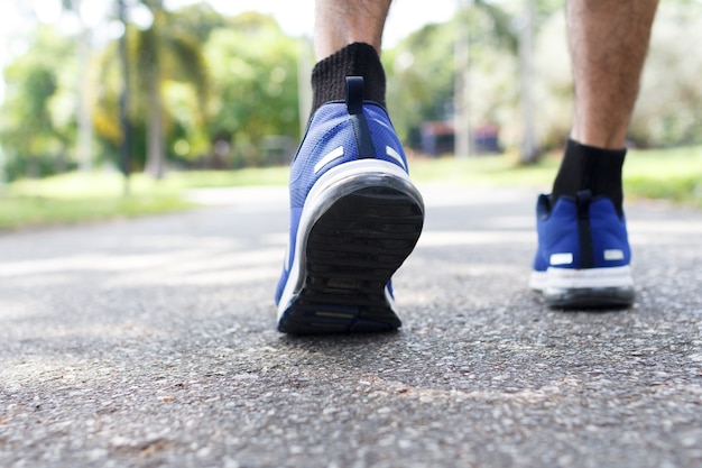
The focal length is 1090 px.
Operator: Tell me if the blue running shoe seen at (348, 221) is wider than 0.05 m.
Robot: Yep.
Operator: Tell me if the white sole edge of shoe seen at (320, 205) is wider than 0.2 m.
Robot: Nope.
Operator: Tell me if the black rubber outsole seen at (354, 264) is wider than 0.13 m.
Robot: Nope.
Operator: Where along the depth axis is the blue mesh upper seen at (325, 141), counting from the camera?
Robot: 0.943 m.
